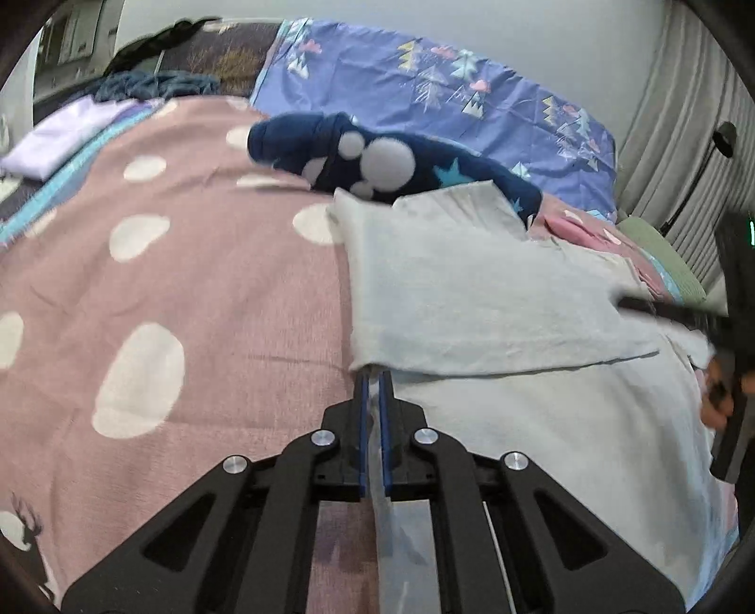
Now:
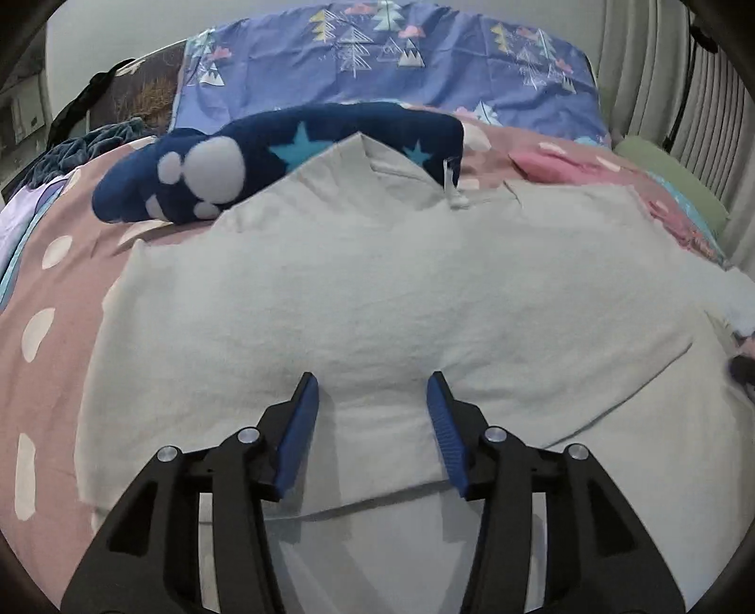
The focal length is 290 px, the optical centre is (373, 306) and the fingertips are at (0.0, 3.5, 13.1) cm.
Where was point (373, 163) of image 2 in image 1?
[497, 203]
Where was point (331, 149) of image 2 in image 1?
[474, 185]
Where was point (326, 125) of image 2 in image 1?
[469, 166]
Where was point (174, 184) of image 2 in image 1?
[349, 159]
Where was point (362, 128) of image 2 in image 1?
[492, 178]
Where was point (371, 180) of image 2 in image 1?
[494, 214]
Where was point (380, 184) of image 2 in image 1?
[499, 218]
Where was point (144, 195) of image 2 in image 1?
[312, 155]
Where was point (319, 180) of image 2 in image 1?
[464, 202]
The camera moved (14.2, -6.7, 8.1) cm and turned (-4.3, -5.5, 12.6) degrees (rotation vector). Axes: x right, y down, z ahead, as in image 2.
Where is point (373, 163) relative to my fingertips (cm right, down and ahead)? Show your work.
Match in image 1: (497, 203)
Lens distortion: too large to triangulate
Depth by eye: about 20.3 cm
Right of the camera: about 0.0 cm
Down from the camera: about -10.9 cm
From the fingertips = (right, down, depth) - fingertips = (0.0, -10.9, 20.3) - (0.0, 3.5, 13.1) = (0.0, -14.4, 7.2) cm
Would the fingertips close on that exact spot? no
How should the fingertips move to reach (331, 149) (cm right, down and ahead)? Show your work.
Match in image 1: (474, 185)
Lens distortion: too large to triangulate
Depth by eye: about 20.0 cm
Right of the camera: about -3.2 cm
Down from the camera: about -12.1 cm
From the fingertips = (right, down, depth) - fingertips = (-3.2, -12.1, 20.0) - (0.0, 3.5, 13.1) = (-3.2, -15.6, 6.9) cm
Would the fingertips close on that exact spot? no
